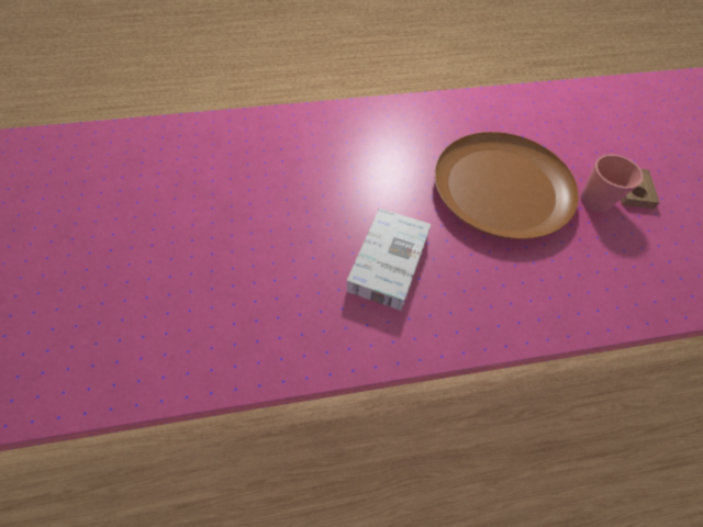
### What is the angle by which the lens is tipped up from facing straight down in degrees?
32

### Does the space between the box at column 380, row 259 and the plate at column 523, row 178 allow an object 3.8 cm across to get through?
Yep

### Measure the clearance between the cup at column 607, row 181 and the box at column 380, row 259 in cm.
29.7

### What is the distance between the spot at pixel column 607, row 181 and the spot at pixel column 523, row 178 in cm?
14.2

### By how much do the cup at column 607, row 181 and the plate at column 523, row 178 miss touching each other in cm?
1.4

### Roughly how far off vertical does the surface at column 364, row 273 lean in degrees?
90

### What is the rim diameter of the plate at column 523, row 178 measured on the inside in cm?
25.6

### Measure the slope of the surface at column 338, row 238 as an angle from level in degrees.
0

